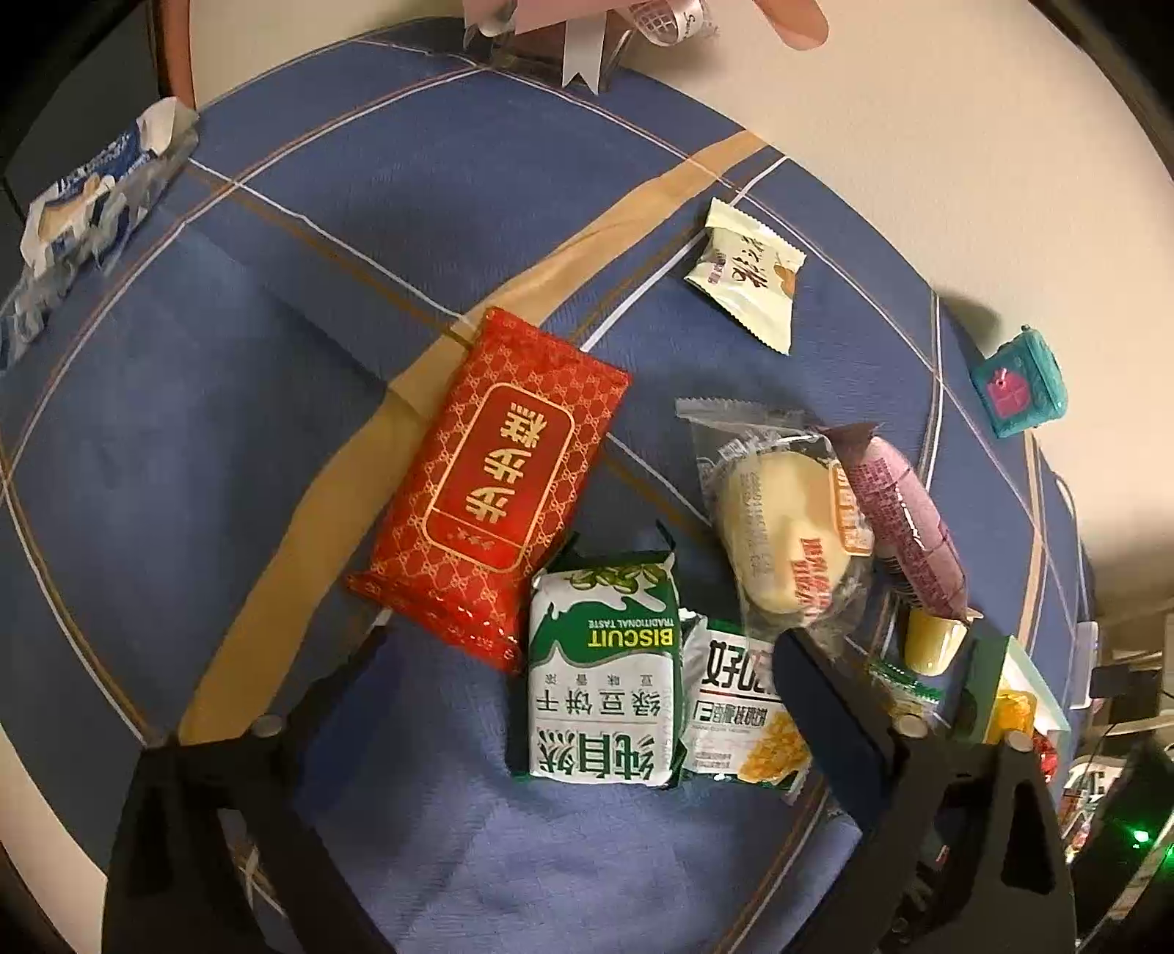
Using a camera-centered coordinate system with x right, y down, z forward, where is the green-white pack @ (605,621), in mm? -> (5, 30, 114)
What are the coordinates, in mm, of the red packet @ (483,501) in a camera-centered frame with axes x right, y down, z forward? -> (-31, -1, 135)
